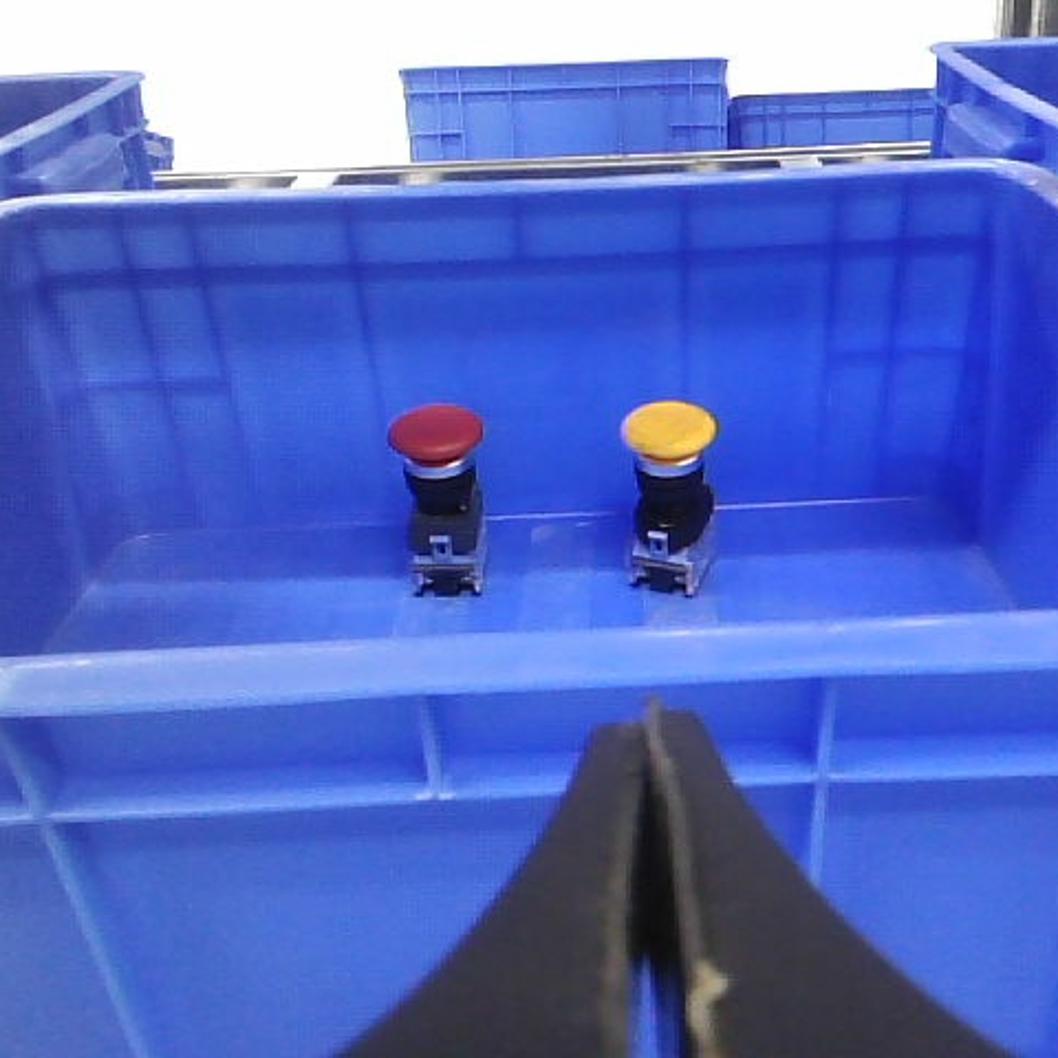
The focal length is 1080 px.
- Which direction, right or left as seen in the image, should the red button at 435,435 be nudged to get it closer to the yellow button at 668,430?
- Right
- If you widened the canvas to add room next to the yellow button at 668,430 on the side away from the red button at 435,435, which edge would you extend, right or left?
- Right
